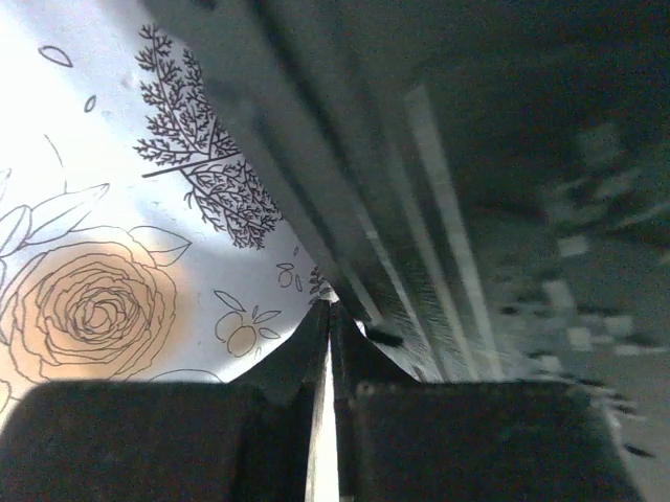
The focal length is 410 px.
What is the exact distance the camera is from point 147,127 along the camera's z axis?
94mm

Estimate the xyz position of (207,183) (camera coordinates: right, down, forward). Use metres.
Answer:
(-0.035, -0.019, 0.108)

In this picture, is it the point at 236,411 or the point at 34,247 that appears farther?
the point at 34,247

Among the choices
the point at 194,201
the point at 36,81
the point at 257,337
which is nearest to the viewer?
the point at 36,81

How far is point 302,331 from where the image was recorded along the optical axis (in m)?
0.109

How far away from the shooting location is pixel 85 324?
0.305ft

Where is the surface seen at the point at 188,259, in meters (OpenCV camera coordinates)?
(-0.040, 0.001, 0.109)

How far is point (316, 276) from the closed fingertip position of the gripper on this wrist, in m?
0.012

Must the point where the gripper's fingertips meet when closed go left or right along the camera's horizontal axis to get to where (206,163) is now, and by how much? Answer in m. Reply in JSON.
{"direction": "left", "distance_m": 0.031}

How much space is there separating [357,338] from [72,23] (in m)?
0.091

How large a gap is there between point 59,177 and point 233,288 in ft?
0.175

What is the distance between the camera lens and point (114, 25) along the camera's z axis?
0.084 m

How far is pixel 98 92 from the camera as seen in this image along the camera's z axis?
0.279 feet

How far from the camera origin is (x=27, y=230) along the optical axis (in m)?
0.081

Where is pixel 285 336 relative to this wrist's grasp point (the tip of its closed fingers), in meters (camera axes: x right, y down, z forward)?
(-0.014, 0.009, -0.008)

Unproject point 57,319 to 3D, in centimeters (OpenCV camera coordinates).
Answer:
(-6.2, 1.4, 8.8)

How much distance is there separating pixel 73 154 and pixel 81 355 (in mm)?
46

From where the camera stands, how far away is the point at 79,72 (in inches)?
3.22

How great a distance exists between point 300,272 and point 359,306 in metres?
0.025

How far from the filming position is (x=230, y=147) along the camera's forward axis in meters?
0.111

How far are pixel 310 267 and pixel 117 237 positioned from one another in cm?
6.5

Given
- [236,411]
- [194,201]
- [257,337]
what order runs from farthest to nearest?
[257,337] → [194,201] → [236,411]

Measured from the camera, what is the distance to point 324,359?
0.093 metres

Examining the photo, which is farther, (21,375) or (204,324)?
(204,324)

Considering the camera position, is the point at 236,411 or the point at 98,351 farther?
the point at 98,351
